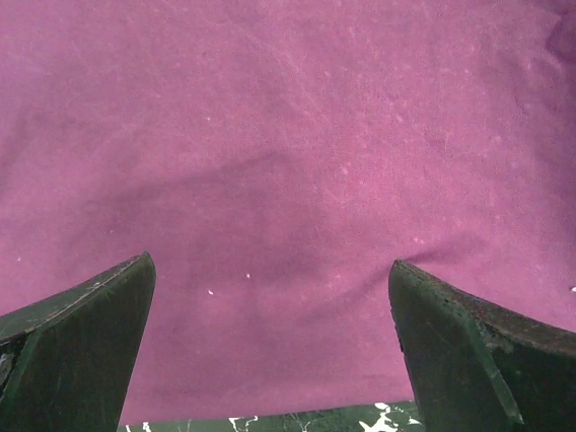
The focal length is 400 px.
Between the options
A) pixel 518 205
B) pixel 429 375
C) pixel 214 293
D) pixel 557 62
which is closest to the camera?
pixel 429 375

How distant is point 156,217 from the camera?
0.715 feet

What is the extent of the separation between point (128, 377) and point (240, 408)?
0.406ft

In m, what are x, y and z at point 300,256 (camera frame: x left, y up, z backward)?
(-0.007, -0.022, -0.216)

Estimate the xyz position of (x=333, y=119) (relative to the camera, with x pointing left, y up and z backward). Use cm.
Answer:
(-2.3, 4.9, -20.3)

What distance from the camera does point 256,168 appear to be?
210 mm

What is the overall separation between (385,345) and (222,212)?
11.4 cm

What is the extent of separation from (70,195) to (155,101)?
73mm

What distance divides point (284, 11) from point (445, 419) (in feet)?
0.60

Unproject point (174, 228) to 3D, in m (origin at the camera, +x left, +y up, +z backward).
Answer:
(0.063, -0.007, -0.218)

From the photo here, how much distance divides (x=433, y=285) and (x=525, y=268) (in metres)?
0.12

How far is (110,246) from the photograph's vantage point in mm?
223

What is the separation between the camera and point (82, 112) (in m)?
0.21

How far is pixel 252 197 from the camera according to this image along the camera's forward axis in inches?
8.36

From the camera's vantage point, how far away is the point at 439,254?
8.20 inches

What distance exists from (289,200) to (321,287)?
0.166 feet

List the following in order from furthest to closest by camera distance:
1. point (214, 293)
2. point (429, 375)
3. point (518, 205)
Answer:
point (214, 293) → point (518, 205) → point (429, 375)

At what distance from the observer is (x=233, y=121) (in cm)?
20.6

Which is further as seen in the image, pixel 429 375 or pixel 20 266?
pixel 20 266

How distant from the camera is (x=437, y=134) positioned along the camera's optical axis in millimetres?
200

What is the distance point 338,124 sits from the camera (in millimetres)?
203

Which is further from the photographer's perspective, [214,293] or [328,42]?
[214,293]
